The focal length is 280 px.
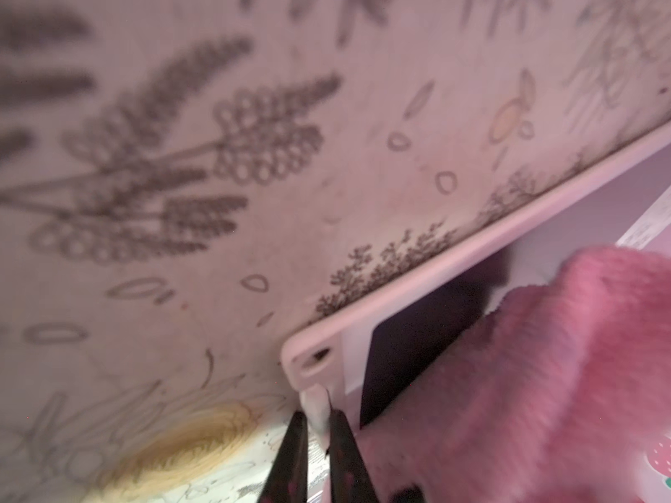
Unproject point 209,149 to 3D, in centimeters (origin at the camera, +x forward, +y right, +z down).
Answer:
(3.4, -1.5, -1.2)

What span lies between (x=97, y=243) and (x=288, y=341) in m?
0.038

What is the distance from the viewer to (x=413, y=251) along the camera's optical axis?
6.6 cm

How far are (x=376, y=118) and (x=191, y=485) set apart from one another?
0.358 ft

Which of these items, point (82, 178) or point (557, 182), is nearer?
point (82, 178)

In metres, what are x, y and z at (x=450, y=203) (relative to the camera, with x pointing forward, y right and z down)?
(0.061, 0.024, -0.010)

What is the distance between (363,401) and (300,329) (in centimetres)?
5.4

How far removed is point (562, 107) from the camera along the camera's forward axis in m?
0.061

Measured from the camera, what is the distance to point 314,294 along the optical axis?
56 mm

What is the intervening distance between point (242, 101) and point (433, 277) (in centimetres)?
5.7

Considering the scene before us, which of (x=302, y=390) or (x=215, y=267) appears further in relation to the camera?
(x=302, y=390)

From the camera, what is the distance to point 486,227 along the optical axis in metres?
0.076

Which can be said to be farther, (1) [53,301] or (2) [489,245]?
(2) [489,245]

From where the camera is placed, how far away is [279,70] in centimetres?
3.3

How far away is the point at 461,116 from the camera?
48 millimetres

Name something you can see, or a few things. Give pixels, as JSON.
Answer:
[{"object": "cloth", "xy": [564, 370]}]

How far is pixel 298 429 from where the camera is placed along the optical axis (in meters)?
0.080

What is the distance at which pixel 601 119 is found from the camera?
7.2 centimetres
